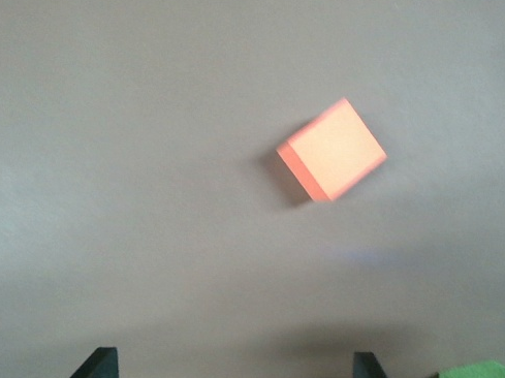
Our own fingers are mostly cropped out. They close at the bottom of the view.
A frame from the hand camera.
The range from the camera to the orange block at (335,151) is 33.3 centimeters.
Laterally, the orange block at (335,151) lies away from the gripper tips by 7.1 centimeters right.
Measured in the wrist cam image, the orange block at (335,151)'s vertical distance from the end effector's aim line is 10.5 centimeters up.
